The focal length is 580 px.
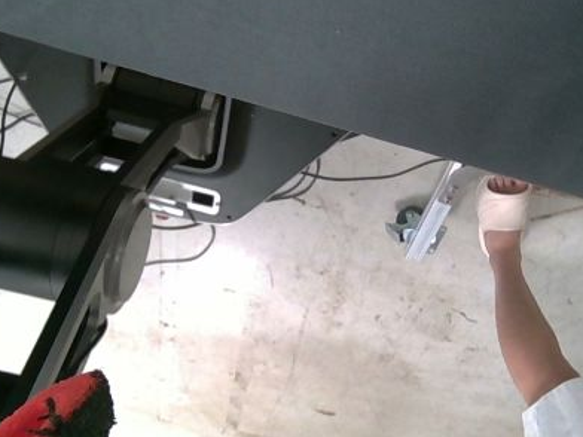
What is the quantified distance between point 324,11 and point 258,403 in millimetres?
1908

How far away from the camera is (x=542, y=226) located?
127.1 centimetres

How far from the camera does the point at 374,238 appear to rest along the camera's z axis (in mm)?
1379

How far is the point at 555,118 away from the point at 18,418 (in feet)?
0.673

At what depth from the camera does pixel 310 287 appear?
153.2cm

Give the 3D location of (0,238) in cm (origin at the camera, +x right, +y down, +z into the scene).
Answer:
(-24.4, 1.8, 50.2)

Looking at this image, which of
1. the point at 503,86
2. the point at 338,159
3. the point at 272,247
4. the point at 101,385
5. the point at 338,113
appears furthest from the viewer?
the point at 272,247

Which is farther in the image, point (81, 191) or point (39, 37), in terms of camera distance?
point (81, 191)

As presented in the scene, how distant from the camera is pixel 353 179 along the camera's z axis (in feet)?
4.169

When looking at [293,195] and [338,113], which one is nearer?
[338,113]

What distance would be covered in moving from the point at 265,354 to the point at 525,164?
160.6cm

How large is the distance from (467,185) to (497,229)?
0.125 metres

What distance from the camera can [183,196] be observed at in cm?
106.2

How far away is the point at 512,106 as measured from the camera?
215 mm

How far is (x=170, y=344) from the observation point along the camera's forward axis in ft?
5.885

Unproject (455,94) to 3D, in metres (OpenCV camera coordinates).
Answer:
(0.062, -0.047, 0.216)

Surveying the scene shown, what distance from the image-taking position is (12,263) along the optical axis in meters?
0.509

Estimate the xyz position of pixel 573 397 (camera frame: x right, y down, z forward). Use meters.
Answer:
(0.432, 0.274, 0.828)

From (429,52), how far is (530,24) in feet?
0.116

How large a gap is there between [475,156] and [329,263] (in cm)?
123.5

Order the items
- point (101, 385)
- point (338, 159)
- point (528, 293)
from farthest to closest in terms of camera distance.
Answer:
1. point (338, 159)
2. point (528, 293)
3. point (101, 385)

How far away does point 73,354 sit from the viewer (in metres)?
0.457

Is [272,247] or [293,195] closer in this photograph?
[293,195]
